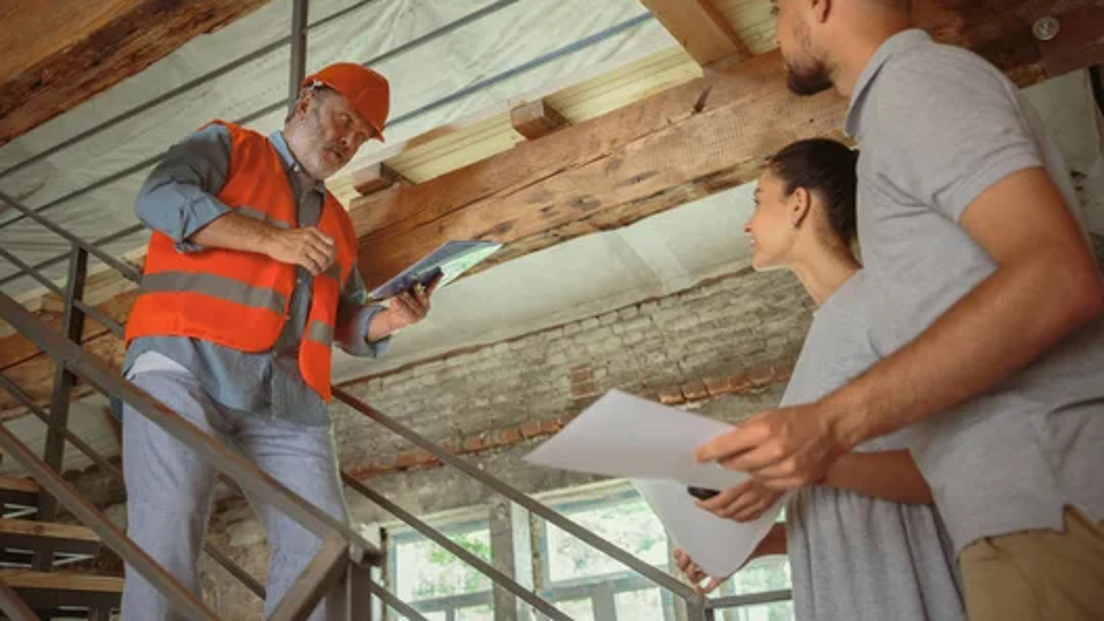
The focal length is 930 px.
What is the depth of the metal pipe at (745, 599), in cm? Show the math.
Endpoints: (708, 605), (791, 594)
Real size ≈ 22.8 cm
Size in pixels = √((791 - 708)² + (605 - 594)²) = 84 px
Depth = focal length · real size / size in pixels = 930 · 22.8 / 84 = 252.4 cm
